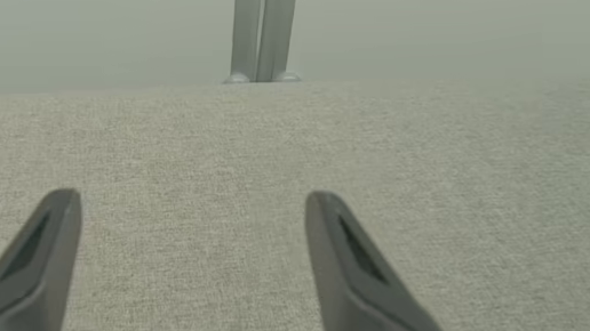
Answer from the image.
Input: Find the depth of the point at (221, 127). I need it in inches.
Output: Its depth is about 14.0 inches.
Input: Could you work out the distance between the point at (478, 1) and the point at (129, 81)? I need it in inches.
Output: Roughly 18.2 inches.
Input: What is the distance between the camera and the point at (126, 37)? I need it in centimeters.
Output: Roughly 67.0 centimeters.
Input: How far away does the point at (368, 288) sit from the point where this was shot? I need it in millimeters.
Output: It's roughly 87 millimeters from the lens.
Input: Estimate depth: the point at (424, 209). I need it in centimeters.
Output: I'd say 30.1 centimeters.
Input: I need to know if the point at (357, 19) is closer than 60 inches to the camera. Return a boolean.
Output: true
